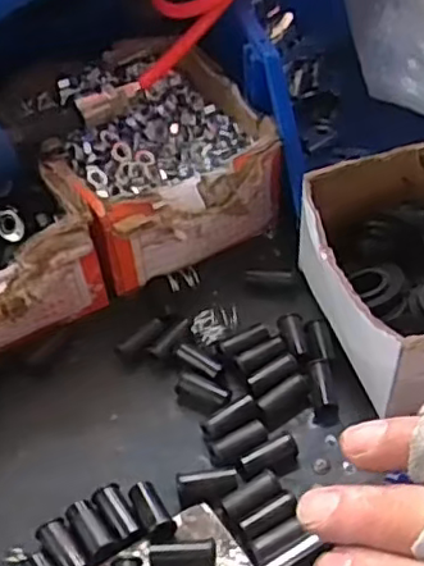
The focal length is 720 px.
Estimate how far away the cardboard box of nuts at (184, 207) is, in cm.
50.0
